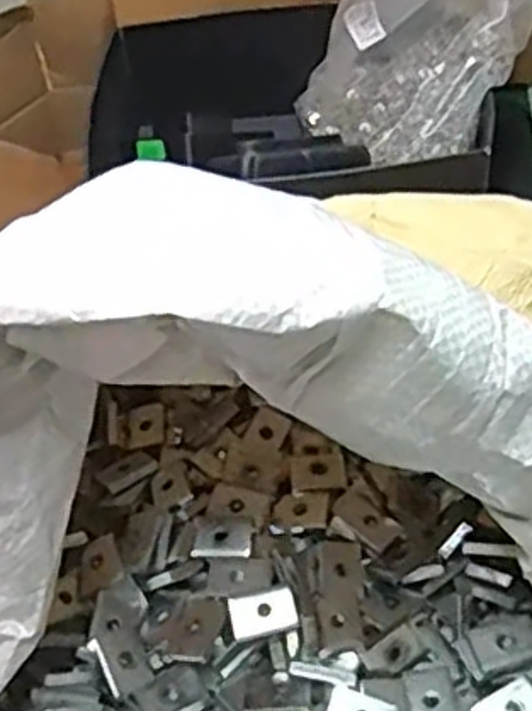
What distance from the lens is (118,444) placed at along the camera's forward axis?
496 millimetres

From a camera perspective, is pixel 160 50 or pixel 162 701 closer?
pixel 162 701

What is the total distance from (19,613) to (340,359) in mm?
159

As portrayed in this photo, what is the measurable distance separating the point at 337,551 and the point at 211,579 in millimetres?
59

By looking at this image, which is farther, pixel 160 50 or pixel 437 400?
pixel 160 50

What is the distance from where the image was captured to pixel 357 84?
0.685m

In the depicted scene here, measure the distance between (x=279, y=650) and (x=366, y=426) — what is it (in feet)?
0.452

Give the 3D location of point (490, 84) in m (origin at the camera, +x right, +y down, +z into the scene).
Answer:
(0.139, -0.168, 0.608)

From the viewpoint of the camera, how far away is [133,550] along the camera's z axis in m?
0.443

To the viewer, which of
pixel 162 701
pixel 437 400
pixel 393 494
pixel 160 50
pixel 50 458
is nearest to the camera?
pixel 437 400

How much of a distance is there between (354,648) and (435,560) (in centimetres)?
5.7

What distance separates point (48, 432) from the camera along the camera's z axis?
0.356 meters

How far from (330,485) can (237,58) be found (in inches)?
14.56

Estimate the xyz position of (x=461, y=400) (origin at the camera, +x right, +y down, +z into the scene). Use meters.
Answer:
(0.062, 0.014, 0.308)

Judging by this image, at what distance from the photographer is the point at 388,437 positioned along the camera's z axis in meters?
0.329

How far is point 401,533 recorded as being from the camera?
1.480 feet

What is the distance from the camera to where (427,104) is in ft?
2.052

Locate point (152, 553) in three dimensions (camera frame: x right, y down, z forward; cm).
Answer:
(-5.1, 8.9, 43.9)

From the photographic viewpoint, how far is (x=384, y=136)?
0.639m

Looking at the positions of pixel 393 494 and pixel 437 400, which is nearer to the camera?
pixel 437 400

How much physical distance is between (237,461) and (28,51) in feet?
3.787

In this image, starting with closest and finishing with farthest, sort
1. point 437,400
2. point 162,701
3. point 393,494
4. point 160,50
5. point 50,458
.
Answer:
point 437,400 → point 50,458 → point 162,701 → point 393,494 → point 160,50

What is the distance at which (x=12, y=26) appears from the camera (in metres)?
1.422
